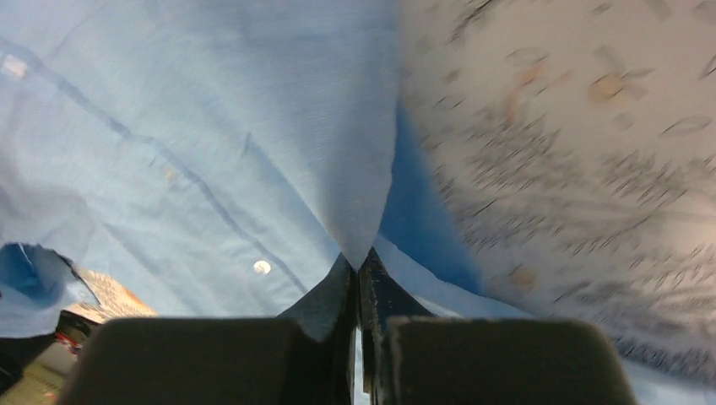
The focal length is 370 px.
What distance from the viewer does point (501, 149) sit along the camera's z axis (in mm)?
148

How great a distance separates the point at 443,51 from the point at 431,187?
61mm

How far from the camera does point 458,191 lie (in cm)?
16.6

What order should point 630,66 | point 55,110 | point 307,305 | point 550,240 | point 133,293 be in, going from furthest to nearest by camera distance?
1. point 133,293
2. point 55,110
3. point 550,240
4. point 630,66
5. point 307,305

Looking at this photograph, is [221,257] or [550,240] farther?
[221,257]

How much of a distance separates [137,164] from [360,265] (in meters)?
0.199

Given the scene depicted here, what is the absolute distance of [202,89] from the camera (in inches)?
7.14

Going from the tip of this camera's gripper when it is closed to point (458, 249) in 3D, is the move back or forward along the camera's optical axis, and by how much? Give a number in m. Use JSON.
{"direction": "forward", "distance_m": 0.037}

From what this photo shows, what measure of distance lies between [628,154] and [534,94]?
41 mm

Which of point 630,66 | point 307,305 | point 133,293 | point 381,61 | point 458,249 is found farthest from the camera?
point 133,293

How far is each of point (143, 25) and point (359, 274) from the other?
162mm

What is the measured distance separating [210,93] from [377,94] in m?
0.088

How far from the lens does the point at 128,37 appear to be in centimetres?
18.0

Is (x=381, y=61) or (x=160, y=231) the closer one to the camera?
(x=381, y=61)

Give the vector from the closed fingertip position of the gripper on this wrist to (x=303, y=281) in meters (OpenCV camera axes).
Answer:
(-0.038, 0.032, 0.097)

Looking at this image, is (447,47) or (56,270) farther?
(56,270)

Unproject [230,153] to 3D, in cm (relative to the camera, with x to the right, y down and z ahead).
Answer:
(-7.3, -2.9, 20.3)

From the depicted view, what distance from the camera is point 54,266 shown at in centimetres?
38.3

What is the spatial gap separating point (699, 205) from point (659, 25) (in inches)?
2.71

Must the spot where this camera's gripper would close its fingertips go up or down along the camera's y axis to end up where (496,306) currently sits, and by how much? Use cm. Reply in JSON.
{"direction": "down", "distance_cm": 3.5}

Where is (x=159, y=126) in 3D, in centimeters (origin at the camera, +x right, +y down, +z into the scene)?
(-11.8, -4.6, 21.1)

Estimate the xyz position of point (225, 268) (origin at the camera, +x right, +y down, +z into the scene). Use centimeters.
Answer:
(-10.3, 4.7, 27.5)

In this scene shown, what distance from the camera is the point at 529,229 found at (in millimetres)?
165

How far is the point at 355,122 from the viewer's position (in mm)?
162

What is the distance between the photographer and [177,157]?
22.0 cm

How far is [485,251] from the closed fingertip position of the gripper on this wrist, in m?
0.070

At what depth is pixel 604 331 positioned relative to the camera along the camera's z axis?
7.23 inches
